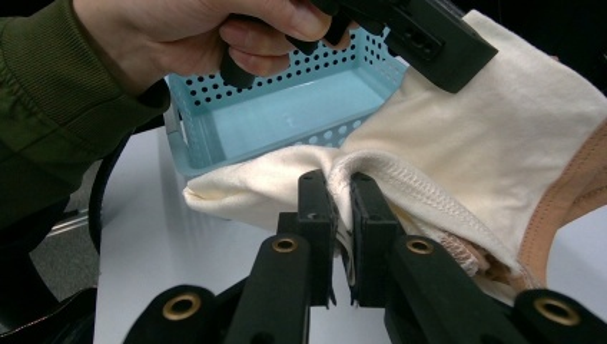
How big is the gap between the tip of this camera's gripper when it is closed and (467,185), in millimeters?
55

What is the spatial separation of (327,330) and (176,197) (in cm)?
21.3

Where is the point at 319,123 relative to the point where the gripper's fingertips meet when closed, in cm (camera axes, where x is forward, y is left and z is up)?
(29.4, -1.3, 6.9)

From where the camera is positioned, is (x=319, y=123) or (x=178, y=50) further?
(x=319, y=123)

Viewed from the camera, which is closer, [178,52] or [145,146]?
[178,52]

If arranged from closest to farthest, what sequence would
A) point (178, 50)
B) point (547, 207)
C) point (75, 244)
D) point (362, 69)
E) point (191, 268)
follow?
point (547, 207) → point (178, 50) → point (191, 268) → point (362, 69) → point (75, 244)

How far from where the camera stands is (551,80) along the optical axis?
119 mm

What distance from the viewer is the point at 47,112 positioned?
0.182m

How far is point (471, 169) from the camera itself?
11.5 cm

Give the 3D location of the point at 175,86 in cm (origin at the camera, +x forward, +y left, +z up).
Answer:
(38.4, 15.8, 10.5)

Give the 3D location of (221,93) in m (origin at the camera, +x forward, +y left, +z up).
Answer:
(0.432, 0.113, 0.108)

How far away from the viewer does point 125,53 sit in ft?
0.588

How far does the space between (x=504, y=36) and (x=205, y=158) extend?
31.6 centimetres

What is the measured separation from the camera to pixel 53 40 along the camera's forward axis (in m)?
0.169

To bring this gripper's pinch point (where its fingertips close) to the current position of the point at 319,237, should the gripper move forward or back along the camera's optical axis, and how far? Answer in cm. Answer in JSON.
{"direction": "back", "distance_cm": 3.6}

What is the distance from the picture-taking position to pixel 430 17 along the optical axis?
0.119m

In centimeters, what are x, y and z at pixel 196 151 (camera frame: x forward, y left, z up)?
(34.2, 11.7, 2.3)

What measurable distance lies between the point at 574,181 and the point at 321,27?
12.1 cm

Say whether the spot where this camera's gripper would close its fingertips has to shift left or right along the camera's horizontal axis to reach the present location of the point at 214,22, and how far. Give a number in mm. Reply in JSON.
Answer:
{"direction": "left", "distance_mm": 54}

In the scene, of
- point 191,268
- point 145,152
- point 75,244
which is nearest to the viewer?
point 191,268

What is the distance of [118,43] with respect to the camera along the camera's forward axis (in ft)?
0.569

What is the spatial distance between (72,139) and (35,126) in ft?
0.062

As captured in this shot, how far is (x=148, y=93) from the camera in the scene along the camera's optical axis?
0.220 m

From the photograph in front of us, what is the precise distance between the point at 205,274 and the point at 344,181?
226 mm

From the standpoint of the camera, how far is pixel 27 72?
0.563ft

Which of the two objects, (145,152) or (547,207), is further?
(145,152)

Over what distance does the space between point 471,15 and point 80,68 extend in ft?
0.660
